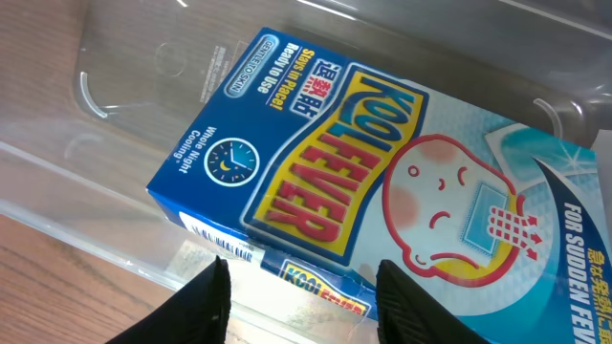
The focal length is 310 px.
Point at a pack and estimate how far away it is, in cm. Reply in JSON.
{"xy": [337, 170], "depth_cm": 13.2}
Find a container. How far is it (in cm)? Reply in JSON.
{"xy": [514, 56], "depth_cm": 16.3}
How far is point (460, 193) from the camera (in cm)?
13.3
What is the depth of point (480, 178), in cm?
13.7
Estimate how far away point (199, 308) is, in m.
0.076
